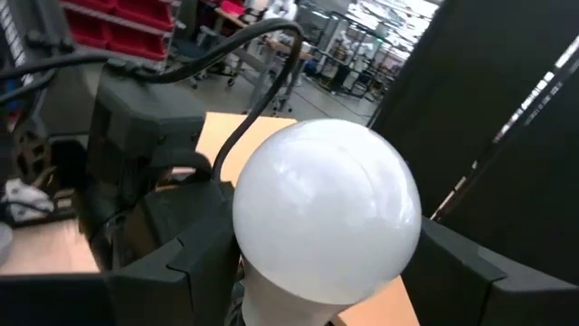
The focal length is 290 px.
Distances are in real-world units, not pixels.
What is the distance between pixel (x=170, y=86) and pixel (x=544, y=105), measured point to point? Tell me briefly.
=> The straight-line distance between pixel (x=170, y=86) and pixel (x=544, y=105) is 46.8 inches.
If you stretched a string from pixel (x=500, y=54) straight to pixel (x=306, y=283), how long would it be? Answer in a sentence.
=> The segment joining pixel (x=500, y=54) and pixel (x=306, y=283) has a length of 49.7 inches.
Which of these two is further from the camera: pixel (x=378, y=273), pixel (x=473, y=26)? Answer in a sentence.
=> Comparing pixel (x=378, y=273) with pixel (x=473, y=26), the object at greater depth is pixel (x=473, y=26).
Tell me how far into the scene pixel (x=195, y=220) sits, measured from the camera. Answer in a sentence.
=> The estimated depth of pixel (x=195, y=220) from the camera is 6.6 inches.
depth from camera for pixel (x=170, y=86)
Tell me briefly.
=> Pixel (x=170, y=86) appears at a camera distance of 7.5 inches.
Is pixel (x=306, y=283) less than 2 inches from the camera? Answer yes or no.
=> No
